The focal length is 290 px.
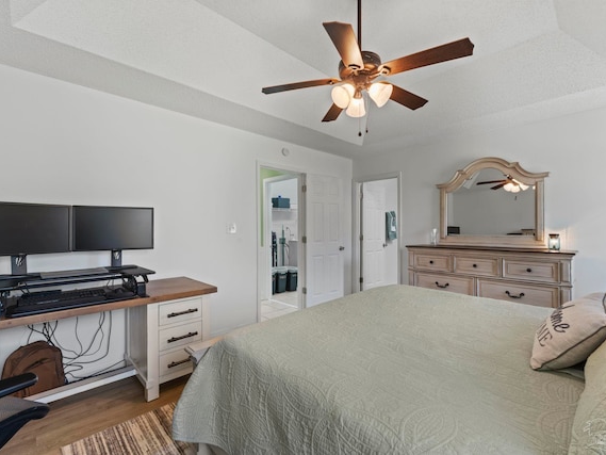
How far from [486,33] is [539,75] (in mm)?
724

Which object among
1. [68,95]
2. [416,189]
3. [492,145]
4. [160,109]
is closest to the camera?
[68,95]

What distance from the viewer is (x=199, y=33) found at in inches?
81.8

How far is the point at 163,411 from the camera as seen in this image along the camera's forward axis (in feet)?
6.53

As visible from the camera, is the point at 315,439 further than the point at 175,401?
No

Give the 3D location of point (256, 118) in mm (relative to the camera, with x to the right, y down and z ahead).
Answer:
(-488, -1129, 3052)

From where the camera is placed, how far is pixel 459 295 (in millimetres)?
2074

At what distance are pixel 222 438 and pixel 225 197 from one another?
2.42 metres

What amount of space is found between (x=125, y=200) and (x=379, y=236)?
4.06 m

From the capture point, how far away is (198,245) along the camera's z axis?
3.03 m

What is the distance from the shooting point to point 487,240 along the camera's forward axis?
338cm

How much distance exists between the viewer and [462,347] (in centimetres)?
123

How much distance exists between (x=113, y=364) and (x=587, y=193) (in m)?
4.61

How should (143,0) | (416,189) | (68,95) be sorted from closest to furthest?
1. (143,0)
2. (68,95)
3. (416,189)

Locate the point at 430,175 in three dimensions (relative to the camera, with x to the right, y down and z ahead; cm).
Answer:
(169, -69, 388)

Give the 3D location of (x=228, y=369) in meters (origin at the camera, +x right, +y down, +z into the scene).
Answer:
(-0.32, 0.62, 1.27)

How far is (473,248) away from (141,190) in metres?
3.39

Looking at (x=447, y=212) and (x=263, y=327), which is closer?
(x=263, y=327)

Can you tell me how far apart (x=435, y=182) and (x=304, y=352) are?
131 inches

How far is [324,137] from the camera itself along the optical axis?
146 inches

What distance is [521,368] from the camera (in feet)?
3.47

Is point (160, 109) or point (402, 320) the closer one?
point (402, 320)

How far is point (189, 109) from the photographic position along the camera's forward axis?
9.16 ft
